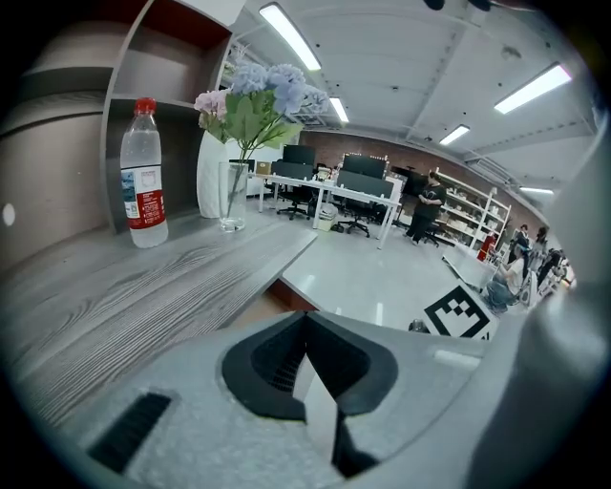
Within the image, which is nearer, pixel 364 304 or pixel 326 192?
pixel 364 304

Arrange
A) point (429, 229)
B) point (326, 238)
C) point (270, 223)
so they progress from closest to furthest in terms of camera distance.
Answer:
point (270, 223)
point (326, 238)
point (429, 229)

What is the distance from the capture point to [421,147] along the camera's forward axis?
10.660 ft

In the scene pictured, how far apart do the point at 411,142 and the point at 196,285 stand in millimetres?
5573

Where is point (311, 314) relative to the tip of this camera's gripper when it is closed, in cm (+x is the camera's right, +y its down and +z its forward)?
(-0.4, 0.1, -1.0)

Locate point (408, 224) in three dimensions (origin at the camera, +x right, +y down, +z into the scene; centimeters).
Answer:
(314.4, -50.6, 389.1)

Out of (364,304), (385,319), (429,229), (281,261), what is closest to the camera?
(281,261)

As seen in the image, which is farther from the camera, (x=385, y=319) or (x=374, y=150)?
(x=374, y=150)

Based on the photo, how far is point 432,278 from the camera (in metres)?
1.57

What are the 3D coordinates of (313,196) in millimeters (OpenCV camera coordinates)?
(149, -894, 2777)

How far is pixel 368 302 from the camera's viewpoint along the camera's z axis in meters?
1.11

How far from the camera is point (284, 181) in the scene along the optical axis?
7.857 feet

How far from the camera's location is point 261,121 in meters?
0.17

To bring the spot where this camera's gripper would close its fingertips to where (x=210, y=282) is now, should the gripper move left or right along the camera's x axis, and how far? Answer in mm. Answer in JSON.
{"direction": "left", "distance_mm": 118}

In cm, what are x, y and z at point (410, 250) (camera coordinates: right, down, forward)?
(194.2, 17.5, 232.5)

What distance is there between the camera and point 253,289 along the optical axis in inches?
5.92

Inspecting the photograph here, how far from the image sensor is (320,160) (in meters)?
4.56

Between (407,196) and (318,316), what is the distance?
5.02 metres

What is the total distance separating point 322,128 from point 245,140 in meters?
5.48

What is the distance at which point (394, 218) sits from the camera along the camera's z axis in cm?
387.8

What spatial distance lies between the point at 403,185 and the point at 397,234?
159.8cm

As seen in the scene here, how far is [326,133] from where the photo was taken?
13.809 ft

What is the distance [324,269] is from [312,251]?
1.159 ft

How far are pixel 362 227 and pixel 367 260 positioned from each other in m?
1.09

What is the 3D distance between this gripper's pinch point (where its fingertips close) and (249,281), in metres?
0.09

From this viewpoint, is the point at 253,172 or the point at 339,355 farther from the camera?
the point at 253,172

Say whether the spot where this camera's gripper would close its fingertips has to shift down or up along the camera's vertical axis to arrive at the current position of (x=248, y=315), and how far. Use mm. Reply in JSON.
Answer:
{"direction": "down", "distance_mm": 87}
